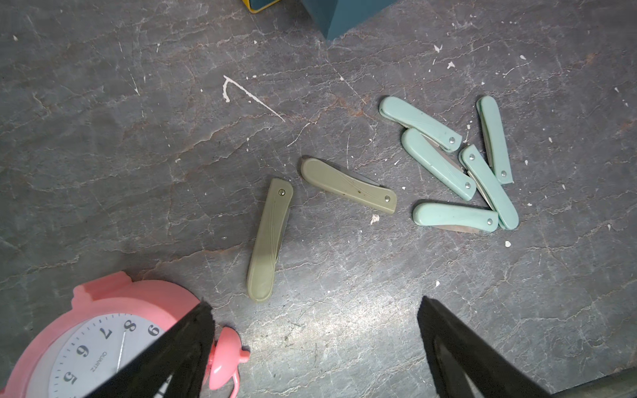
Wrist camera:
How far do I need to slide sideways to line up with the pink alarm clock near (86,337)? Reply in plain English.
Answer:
Looks like 15.3 centimeters left.
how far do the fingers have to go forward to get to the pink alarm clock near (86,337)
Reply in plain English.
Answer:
Something like 2.8 centimeters.
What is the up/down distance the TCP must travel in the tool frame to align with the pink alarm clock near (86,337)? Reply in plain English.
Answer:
That's 6.0 centimeters down, gripper frame.
